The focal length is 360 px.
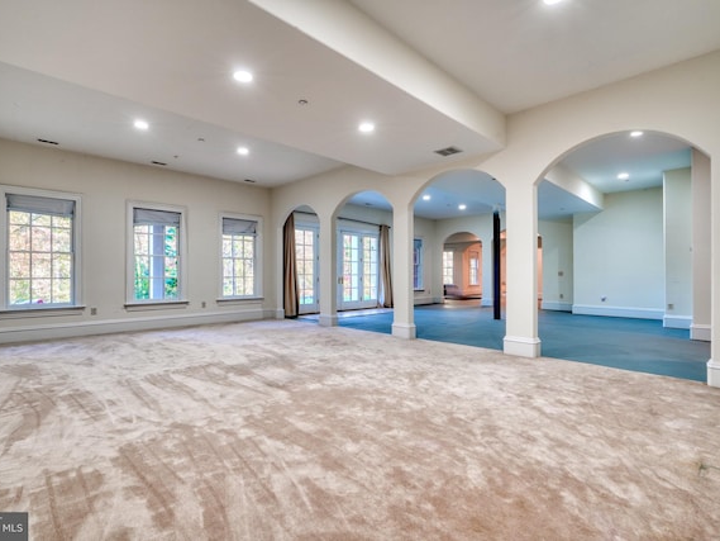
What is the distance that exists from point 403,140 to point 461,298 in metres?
12.1

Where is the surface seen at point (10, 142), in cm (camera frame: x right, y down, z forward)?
(-535, -195, 533)

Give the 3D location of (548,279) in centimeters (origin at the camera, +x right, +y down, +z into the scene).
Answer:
(574, 27, 1134)

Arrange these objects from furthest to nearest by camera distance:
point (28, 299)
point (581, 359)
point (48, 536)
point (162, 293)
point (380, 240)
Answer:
point (380, 240), point (162, 293), point (28, 299), point (581, 359), point (48, 536)

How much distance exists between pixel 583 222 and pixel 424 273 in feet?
16.7

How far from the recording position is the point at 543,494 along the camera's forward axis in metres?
1.77

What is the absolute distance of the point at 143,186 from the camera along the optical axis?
6.69 m

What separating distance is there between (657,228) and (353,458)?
9.72 metres

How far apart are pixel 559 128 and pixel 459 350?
304 cm

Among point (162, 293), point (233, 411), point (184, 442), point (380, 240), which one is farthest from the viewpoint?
point (380, 240)

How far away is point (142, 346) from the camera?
5.16 meters

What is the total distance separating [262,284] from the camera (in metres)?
8.57

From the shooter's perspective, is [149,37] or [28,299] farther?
[28,299]

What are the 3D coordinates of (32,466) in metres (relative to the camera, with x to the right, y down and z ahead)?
(-1.80, 1.08, 1.91)

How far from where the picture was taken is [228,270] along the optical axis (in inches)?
317

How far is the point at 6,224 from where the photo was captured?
5318mm

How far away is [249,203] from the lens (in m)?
8.35

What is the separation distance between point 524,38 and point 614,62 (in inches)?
43.8

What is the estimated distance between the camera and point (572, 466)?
2032 mm

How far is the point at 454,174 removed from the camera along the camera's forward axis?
21.8ft

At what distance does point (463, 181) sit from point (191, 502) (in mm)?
6864

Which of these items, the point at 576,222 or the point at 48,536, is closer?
the point at 48,536

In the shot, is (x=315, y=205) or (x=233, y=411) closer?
(x=233, y=411)
